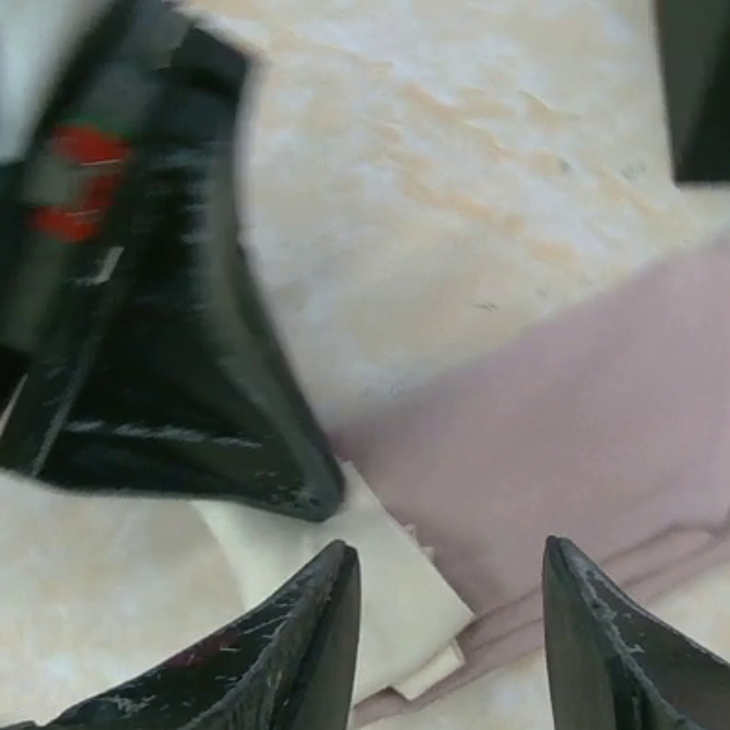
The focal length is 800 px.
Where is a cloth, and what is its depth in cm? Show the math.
Position in the image: (677, 419)
Edges: (545, 323), (679, 583)
Span in pixels = √((679 − 545)² + (583 − 323)²) = 292 px
Actual span ≈ 9.6 cm
Depth = focal length × actual span ÷ span in pixels = 800 × 9.6 ÷ 292 = 26.3 cm
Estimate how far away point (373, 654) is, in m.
0.223
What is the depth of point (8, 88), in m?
0.113
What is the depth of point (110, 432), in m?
0.184
